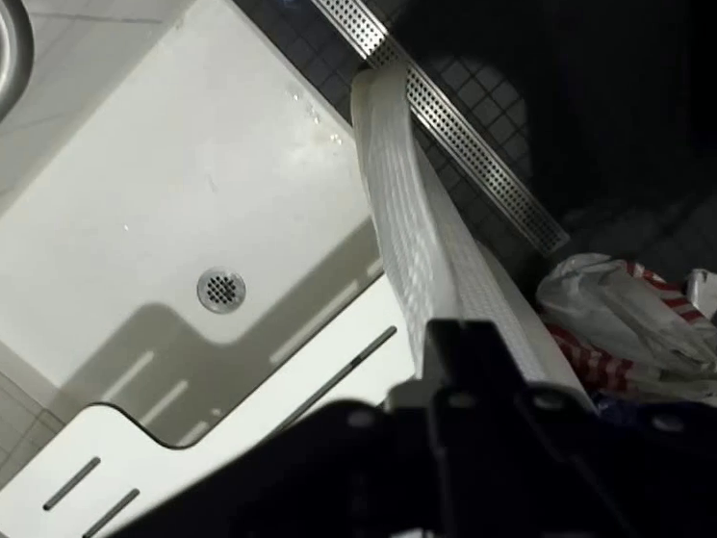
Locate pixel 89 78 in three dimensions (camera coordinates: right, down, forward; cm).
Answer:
(-49.6, -35.2, 130.3)

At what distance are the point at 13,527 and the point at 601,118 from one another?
1.481m

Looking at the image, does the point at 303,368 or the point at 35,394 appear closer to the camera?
the point at 303,368

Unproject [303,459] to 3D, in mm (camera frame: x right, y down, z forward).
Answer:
(-8, 29, 105)

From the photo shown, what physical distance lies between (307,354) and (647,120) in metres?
0.938

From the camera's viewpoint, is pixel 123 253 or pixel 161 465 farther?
pixel 123 253

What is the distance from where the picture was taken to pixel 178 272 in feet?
5.577

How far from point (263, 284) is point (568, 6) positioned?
912 millimetres

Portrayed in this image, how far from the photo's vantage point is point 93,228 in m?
1.661

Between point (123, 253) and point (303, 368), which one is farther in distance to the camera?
point (123, 253)

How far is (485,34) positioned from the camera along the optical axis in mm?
1532

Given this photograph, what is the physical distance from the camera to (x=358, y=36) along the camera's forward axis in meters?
1.535

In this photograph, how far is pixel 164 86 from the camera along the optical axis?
1565mm

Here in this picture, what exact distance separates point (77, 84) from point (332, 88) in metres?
0.545

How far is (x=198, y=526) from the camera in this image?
0.297 feet

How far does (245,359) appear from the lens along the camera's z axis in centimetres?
176.9

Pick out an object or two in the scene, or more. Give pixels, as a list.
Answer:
- curtain (399, 187)
- white shower seat (216, 457)

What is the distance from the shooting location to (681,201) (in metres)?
1.651
